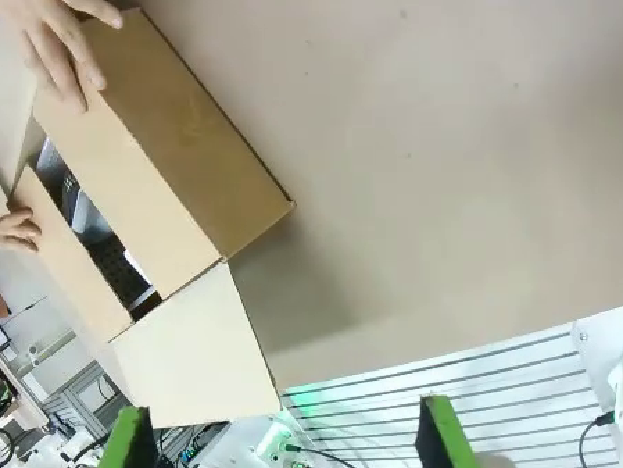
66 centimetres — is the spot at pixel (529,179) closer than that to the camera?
yes
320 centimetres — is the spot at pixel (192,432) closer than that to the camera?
yes
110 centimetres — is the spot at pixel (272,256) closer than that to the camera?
yes
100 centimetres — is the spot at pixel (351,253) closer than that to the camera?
yes
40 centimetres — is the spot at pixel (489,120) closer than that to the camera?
yes
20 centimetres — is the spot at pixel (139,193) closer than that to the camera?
no
